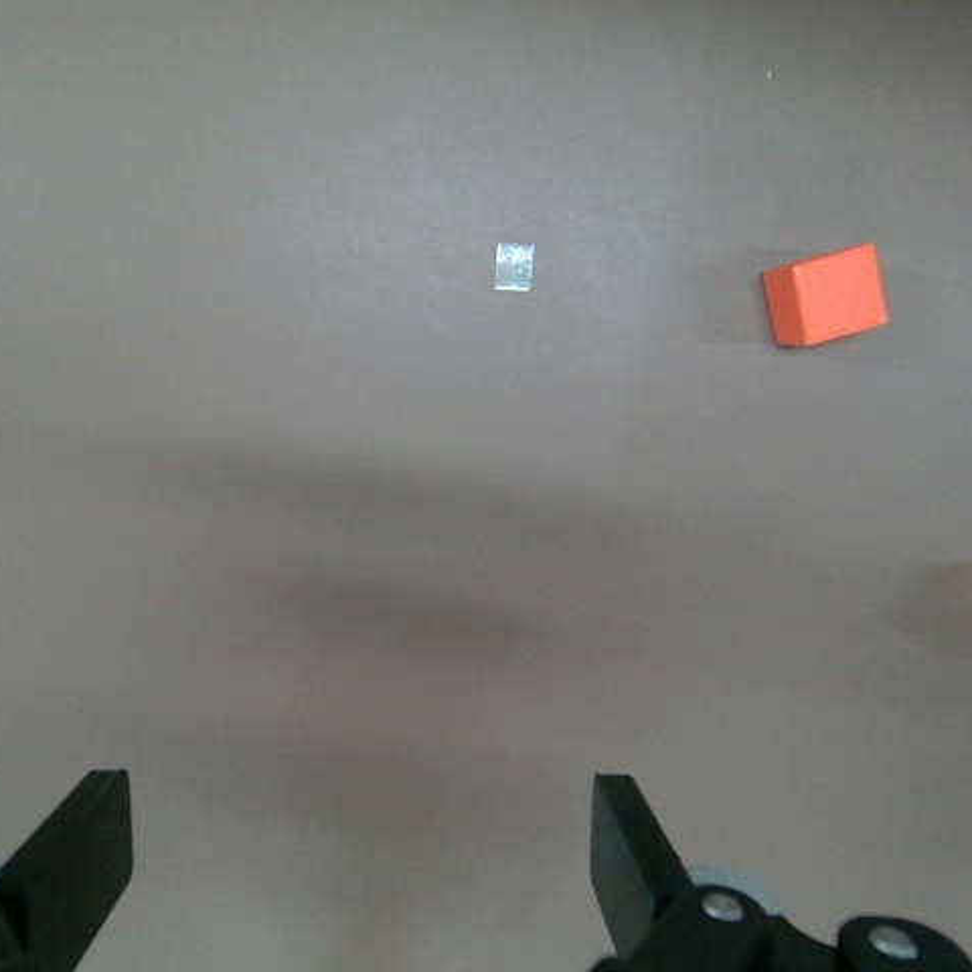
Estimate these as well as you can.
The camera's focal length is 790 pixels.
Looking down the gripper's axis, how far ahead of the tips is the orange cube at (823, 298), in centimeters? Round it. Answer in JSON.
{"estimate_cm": 32}
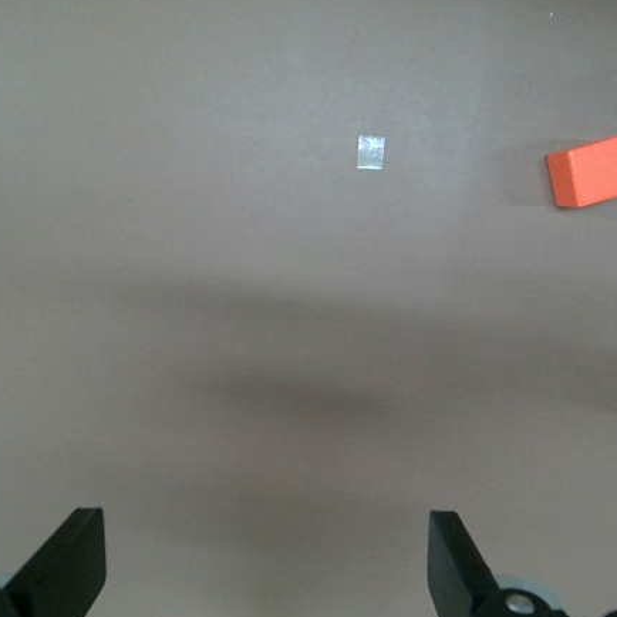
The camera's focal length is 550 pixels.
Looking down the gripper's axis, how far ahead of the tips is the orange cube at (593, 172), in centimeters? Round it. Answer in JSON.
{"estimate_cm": 32}
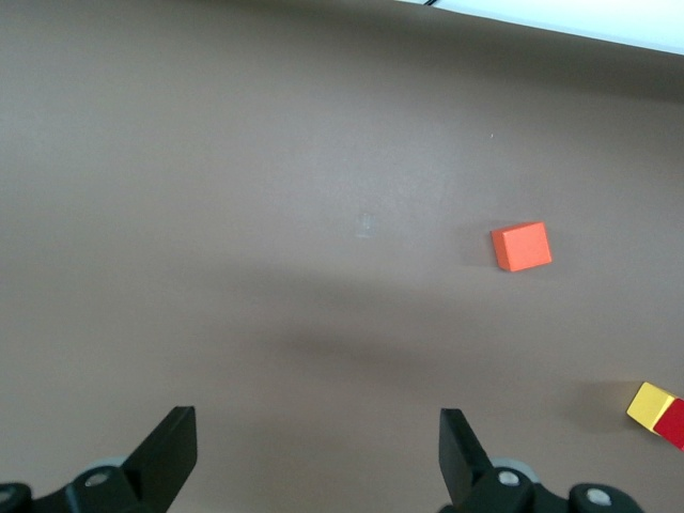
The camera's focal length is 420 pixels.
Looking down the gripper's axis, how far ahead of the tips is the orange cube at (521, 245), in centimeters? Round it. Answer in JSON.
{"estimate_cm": 33}
